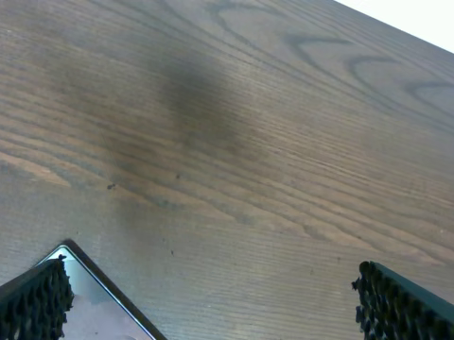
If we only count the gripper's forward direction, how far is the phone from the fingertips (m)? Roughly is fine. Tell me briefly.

That'd be 0.11 m.

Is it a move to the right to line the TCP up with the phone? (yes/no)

no

